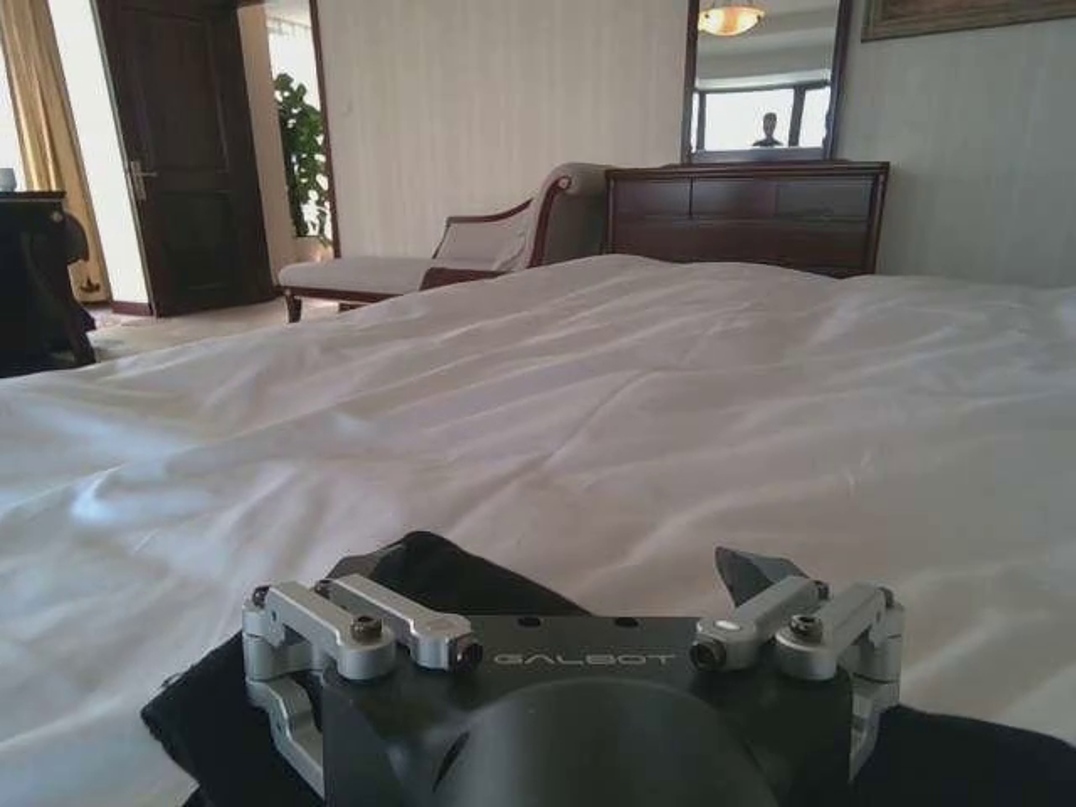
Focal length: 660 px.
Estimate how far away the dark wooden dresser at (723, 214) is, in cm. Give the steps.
Actual size ≈ 113.1 cm
Edge pixels: (609, 211), (882, 220)
Size in the image = sqrt((882 - 609)^2 + (220 - 211)^2) = 273 px
Depth = focal length * actual size / size in the image = 660 * 113.1 / 273 = 273.4 cm
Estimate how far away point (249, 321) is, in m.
4.228
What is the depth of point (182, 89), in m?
4.244
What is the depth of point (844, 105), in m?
2.916
